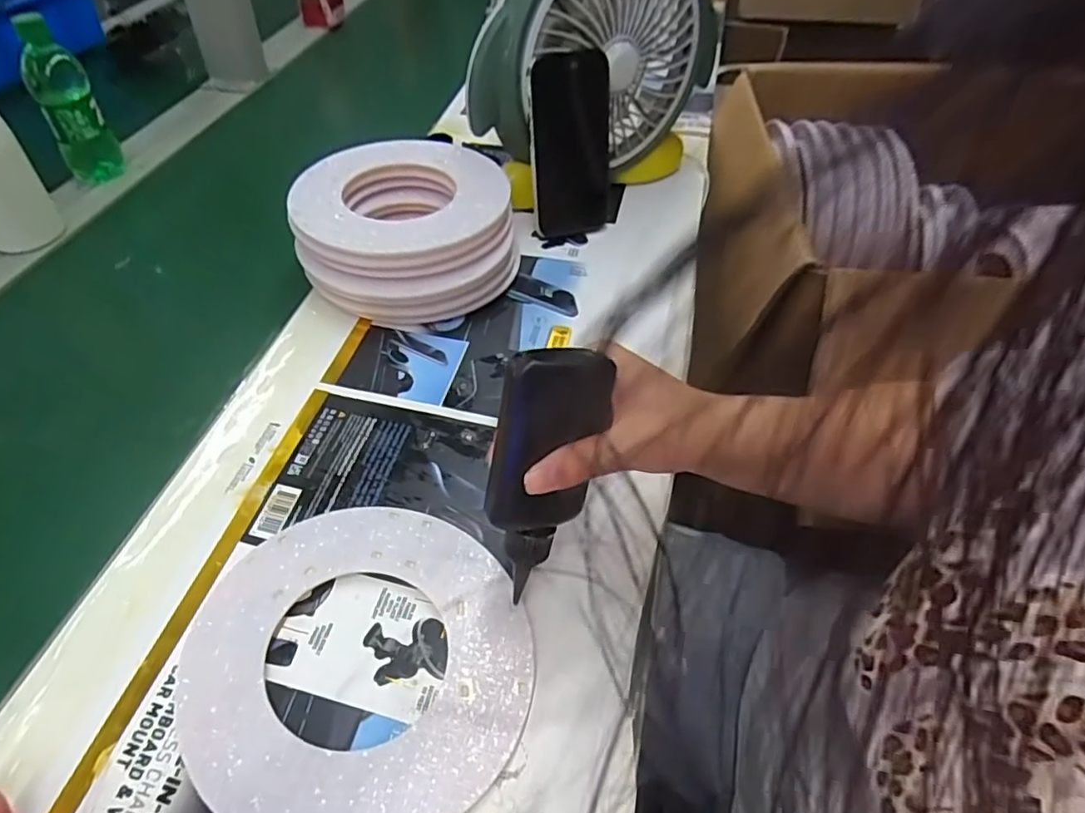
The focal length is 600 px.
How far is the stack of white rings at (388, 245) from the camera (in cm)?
55.3
